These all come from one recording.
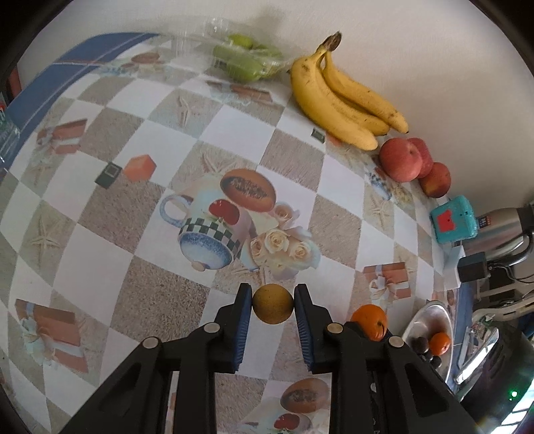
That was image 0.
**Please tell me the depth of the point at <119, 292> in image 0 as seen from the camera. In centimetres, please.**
Roughly 11.9 cm

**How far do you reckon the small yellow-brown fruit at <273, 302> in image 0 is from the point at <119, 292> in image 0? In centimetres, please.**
Roughly 11.5 cm

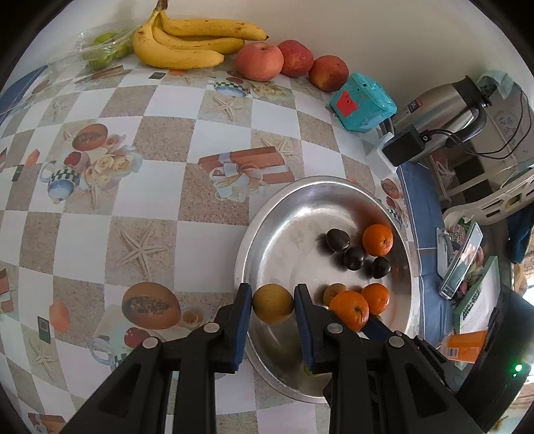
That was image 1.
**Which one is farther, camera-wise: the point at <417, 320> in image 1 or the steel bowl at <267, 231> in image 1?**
The point at <417, 320> in image 1

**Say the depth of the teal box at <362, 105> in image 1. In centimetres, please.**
Roughly 24.7 cm

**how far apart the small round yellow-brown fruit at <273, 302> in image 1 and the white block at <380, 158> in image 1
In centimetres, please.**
Roughly 28.4 cm

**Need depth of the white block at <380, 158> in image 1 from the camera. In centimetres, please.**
Roughly 27.3 cm

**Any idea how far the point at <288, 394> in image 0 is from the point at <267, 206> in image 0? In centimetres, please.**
Roughly 17.4 cm

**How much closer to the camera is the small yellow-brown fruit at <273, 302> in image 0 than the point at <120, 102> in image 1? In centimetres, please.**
5.1 cm

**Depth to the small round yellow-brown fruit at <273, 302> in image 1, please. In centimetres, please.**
Roughly 11.4 cm

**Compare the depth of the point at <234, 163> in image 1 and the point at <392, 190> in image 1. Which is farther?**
The point at <392, 190> in image 1

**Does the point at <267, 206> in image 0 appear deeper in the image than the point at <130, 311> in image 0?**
Yep

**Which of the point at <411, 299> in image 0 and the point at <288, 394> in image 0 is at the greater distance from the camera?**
The point at <411, 299> in image 0

